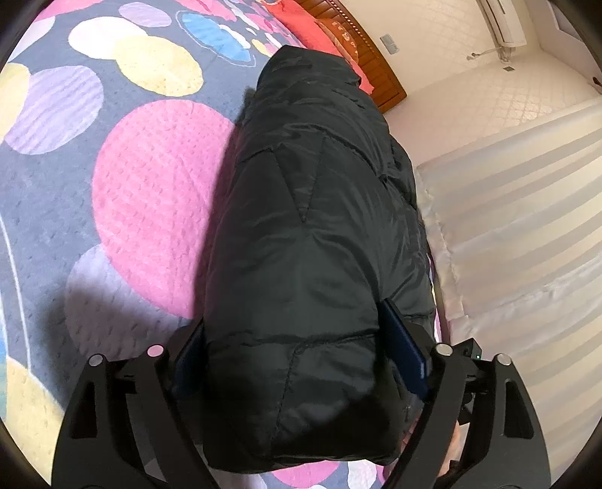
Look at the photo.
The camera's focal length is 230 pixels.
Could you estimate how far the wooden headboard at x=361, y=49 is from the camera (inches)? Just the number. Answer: 46.8
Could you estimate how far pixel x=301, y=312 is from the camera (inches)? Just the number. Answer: 3.3
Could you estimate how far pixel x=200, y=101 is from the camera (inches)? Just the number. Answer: 6.4
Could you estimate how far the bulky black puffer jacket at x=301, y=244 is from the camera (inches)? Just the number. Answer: 3.6
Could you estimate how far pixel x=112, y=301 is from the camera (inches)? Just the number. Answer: 3.0
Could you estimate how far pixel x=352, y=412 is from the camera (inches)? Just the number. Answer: 2.9
